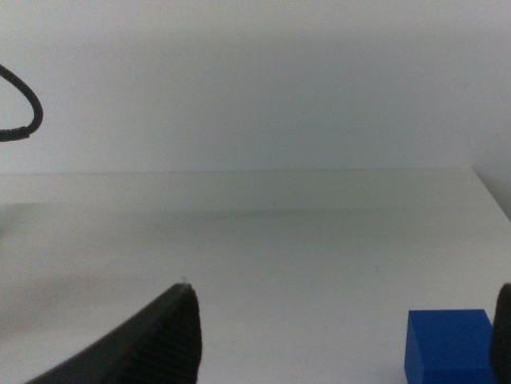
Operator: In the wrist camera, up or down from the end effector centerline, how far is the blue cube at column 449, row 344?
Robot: 10.7 cm down
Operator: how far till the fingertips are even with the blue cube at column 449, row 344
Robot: approximately 13.5 cm
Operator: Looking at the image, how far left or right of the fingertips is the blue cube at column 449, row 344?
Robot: 6.9 cm to the right
